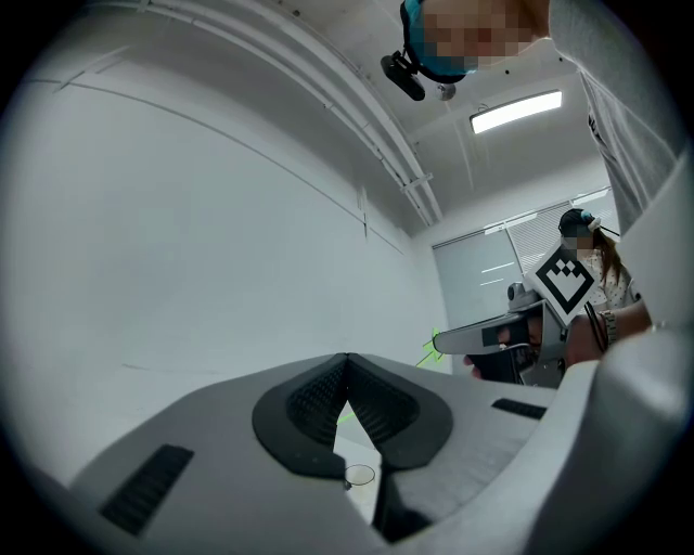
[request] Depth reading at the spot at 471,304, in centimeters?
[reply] 171 centimeters
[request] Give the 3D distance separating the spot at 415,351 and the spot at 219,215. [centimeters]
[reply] 197 centimeters
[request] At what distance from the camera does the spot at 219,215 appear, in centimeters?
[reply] 53 centimeters
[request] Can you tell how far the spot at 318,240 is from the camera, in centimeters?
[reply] 93 centimeters
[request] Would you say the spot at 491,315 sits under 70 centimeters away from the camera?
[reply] no
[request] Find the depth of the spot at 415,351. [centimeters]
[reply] 160 centimeters
